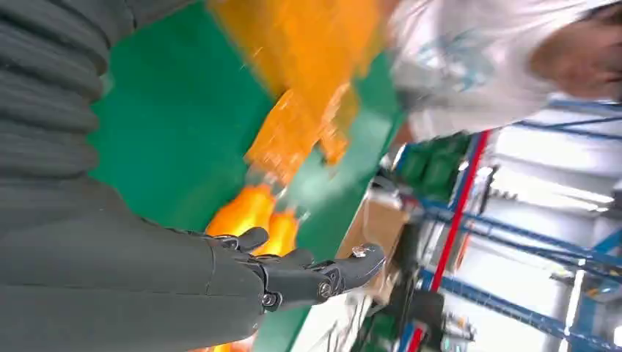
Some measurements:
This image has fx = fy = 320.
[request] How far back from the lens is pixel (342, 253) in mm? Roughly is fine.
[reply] 807 mm
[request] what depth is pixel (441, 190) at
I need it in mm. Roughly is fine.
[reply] 2643 mm
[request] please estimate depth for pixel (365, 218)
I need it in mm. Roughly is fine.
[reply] 836 mm
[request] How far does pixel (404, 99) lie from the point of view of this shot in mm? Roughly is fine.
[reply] 920 mm
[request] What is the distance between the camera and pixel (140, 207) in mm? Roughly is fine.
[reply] 320 mm
